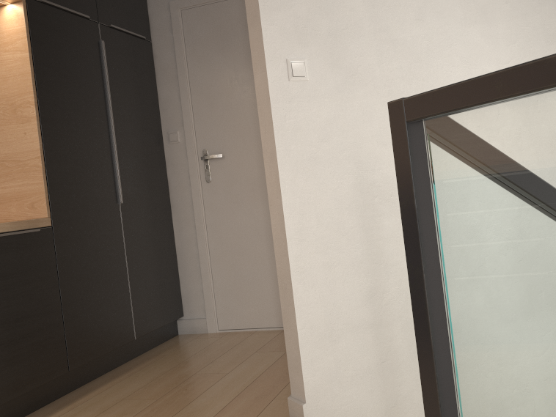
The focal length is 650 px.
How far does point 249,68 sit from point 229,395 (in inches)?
79.8

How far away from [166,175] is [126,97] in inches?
23.6

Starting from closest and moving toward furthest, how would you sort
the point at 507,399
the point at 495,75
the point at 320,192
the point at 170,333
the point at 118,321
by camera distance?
the point at 495,75
the point at 507,399
the point at 320,192
the point at 118,321
the point at 170,333

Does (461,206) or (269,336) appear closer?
(461,206)

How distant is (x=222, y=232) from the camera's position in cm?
409

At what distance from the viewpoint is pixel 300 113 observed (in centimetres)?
232

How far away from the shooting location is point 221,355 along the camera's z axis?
11.6 ft

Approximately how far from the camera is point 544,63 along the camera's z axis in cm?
100

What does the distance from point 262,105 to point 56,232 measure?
1.34m

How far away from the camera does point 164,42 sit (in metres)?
4.14

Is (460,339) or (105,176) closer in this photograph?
(460,339)

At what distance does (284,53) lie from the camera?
7.54ft

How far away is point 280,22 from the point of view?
7.53ft

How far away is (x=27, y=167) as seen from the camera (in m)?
3.05

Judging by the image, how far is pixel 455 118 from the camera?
122 centimetres

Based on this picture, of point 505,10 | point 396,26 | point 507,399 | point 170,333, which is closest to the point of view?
point 507,399

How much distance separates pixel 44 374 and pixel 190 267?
1.40 metres

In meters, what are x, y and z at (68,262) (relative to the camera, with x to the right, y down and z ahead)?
(-1.01, 0.26, 3.14)

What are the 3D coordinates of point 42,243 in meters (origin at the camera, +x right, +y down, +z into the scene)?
(-1.08, 0.16, 2.98)

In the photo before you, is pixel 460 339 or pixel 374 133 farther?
pixel 374 133

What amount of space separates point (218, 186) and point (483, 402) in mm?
2978

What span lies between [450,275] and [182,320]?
3127 millimetres

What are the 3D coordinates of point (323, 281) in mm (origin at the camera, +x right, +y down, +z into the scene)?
(164, 260, 2343)
